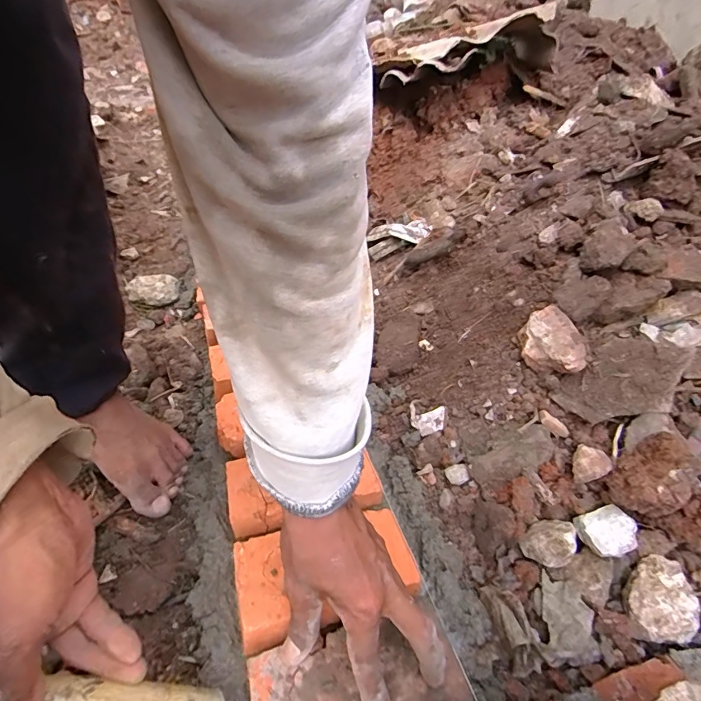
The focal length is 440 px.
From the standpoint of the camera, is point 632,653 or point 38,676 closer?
point 38,676

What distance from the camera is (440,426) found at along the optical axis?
0.522m

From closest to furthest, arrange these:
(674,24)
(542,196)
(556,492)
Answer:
1. (556,492)
2. (542,196)
3. (674,24)

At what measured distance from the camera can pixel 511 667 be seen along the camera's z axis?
1.229ft

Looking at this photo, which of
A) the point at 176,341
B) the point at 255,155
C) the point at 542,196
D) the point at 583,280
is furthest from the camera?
the point at 176,341

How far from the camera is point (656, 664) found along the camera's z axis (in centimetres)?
34.4

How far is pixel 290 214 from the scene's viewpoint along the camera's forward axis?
0.205 m

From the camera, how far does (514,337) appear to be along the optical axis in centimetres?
54.2

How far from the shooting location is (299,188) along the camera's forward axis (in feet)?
0.652

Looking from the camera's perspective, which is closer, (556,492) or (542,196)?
(556,492)

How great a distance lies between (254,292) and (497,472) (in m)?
0.366

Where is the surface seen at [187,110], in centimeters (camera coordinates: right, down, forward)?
(-7.2, -10.7, 19.3)

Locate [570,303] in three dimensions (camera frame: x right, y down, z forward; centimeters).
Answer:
(26.3, -5.6, 52.0)

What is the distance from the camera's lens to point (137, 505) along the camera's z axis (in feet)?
1.560

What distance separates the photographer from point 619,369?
1.570 feet

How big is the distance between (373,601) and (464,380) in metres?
0.309

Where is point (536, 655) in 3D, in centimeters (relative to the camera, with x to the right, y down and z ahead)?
(15.7, 25.8, 37.3)

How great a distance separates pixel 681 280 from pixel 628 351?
0.389 feet

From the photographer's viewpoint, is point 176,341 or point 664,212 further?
point 176,341

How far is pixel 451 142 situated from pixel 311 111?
2.410ft

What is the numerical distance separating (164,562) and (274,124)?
1.438ft

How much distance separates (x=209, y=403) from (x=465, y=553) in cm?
38.2

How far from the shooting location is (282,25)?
6.48 inches
